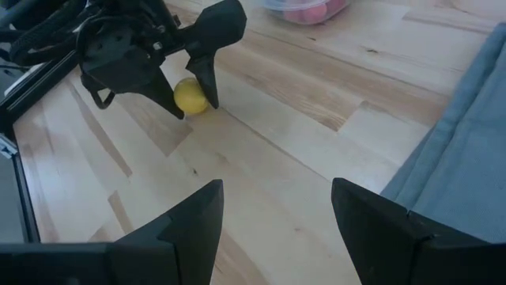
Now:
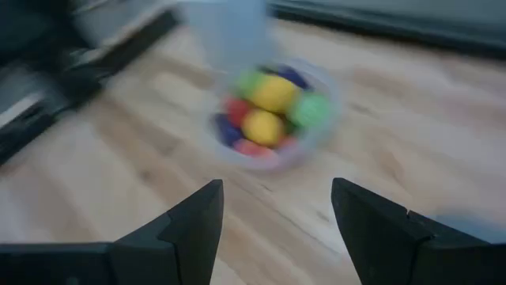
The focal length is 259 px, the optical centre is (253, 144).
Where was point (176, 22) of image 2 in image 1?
out of view
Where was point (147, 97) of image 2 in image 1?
out of view
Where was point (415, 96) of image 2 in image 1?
out of view
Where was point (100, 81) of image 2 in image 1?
out of view
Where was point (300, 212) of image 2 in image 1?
[346, 51]
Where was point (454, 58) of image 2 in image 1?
out of view
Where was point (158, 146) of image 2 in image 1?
hidden
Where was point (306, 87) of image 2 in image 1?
out of view
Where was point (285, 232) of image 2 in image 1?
[331, 67]
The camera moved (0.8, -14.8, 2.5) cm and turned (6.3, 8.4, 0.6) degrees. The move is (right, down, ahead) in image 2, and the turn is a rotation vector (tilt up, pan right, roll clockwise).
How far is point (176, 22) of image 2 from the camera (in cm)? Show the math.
In image 1: out of view, so can't triangulate
Depth ≈ 62.9 cm
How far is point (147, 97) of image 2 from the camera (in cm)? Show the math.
In image 1: out of view, so can't triangulate
Depth ≈ 48.3 cm
